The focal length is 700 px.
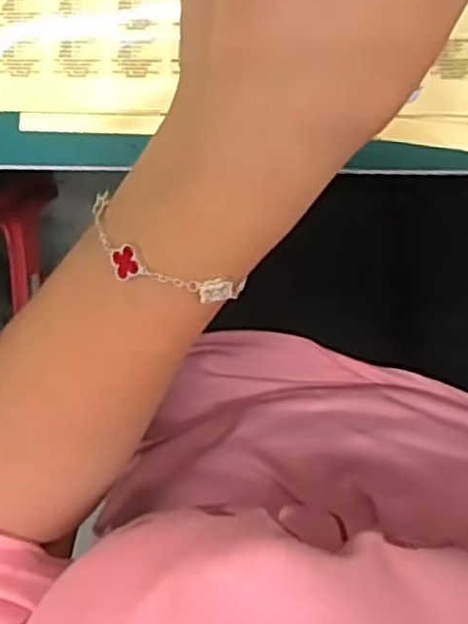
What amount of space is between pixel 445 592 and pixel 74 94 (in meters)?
0.193

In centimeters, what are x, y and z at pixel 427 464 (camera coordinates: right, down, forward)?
(8.8, 6.5, 36.1)

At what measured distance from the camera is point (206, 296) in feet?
0.662

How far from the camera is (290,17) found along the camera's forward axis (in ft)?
0.529

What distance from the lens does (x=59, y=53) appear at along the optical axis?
0.233 metres

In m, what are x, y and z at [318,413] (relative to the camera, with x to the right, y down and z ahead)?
(0.041, 0.047, 0.382)

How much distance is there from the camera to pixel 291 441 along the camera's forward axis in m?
0.372

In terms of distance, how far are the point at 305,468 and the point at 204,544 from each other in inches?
5.21

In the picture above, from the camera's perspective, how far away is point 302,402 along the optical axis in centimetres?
39.0

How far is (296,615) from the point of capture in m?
0.223

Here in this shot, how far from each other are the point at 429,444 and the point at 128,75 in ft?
0.772

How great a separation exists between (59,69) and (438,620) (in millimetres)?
205

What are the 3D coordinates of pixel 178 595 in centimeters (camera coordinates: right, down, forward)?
(-1.8, 7.9, 22.4)

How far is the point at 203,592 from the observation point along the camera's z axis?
22.4 cm

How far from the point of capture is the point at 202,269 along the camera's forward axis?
19.7 cm

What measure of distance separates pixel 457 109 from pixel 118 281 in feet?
0.453

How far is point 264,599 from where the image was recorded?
225 millimetres
